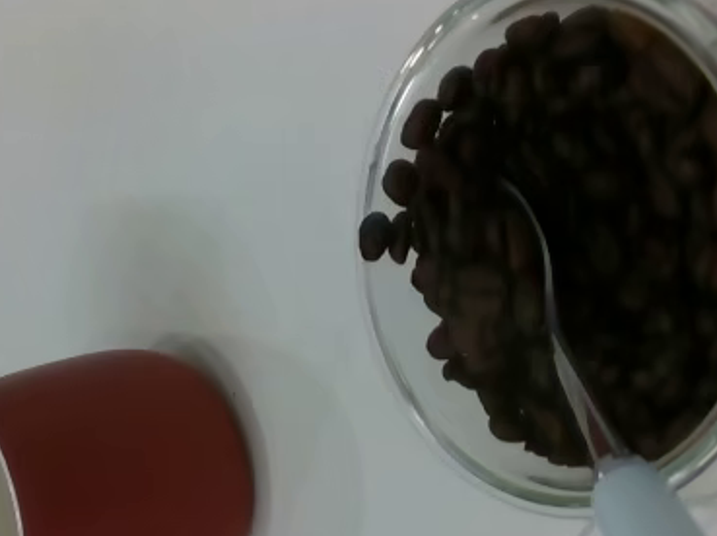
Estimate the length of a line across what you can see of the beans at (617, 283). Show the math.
Physical span ≈ 7.5 cm
Opposite edges: (454, 68), (712, 408)
Span in pixels = √((712 - 454)² + (408 - 68)²) = 427 px
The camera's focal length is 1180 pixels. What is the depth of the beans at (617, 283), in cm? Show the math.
Distance = focal length × physical span / span in pixels = 1180 × 7.5 / 427 = 20.7 cm
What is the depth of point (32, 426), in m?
0.366
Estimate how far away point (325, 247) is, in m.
0.355
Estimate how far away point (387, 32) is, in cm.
32.0
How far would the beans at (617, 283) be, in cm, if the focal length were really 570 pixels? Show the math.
Distance = focal length × physical span / span in pixels = 570 × 7.5 / 427 = 10.0 cm
